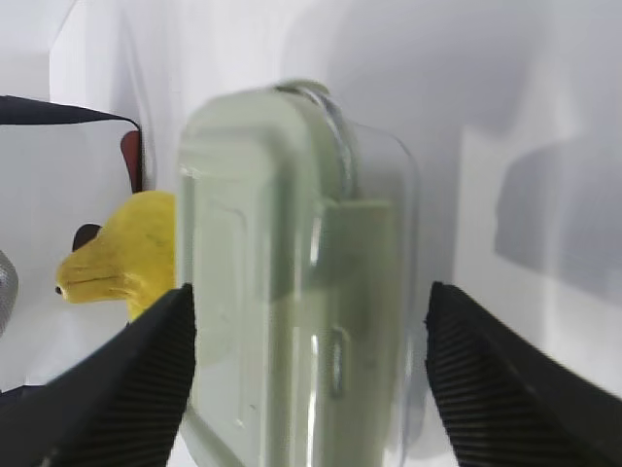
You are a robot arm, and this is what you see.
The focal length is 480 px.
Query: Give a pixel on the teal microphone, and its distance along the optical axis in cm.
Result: I can't find the teal microphone in this picture.
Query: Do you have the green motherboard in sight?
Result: No
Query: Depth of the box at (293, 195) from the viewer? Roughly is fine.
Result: Depth: 13 centimetres.
